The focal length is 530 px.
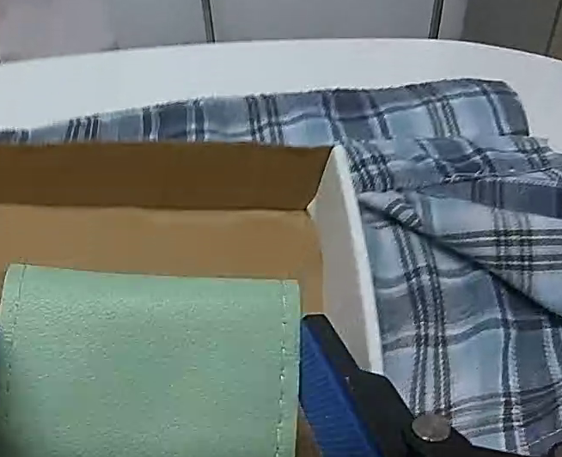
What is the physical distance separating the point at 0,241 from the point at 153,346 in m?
0.139

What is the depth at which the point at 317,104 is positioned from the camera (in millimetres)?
281

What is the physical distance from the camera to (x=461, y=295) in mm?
214

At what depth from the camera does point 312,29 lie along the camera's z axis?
4.306 ft

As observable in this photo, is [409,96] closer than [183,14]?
Yes

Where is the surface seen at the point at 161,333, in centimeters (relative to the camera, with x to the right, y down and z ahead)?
(-2.5, 2.3, 11.1)

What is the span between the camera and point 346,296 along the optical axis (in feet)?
0.585

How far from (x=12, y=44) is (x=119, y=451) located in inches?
75.75

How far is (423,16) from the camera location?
1.279m

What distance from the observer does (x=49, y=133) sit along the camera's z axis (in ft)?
0.857

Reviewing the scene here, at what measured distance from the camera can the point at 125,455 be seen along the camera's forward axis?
0.332 ft

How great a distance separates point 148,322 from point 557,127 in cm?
28.2

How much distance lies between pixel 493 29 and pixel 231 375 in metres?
1.215

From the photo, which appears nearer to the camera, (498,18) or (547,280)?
(547,280)

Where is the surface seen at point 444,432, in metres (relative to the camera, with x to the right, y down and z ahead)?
(0.030, 0.035, 0.084)

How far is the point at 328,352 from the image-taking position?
0.107 meters

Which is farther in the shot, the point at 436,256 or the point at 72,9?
the point at 72,9

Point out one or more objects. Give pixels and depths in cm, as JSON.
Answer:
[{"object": "round white table", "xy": [58, 76], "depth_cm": 29.9}, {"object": "folded green leather pouch", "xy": [142, 454], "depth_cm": 10.2}]
